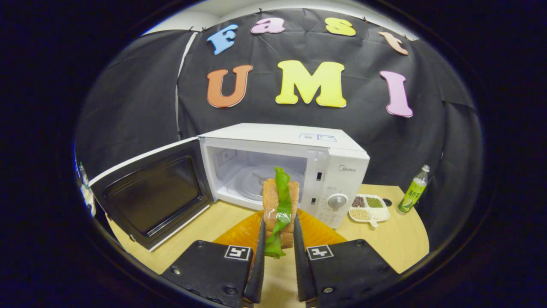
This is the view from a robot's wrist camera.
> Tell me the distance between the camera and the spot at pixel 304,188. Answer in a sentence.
It's 30.8 cm away.
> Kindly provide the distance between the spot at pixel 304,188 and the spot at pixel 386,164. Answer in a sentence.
It's about 54.1 cm.
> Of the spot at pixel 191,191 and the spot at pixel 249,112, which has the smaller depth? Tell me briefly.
Should be the spot at pixel 191,191.
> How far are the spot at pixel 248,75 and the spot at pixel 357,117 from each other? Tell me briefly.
Around 58.3 cm.
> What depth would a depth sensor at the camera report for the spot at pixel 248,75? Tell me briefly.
About 58.1 cm from the camera.
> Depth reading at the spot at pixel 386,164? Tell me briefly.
Maybe 52.1 cm.
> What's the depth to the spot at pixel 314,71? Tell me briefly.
Roughly 52.6 cm.
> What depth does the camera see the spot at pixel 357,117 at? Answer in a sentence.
It's roughly 52.2 cm from the lens.
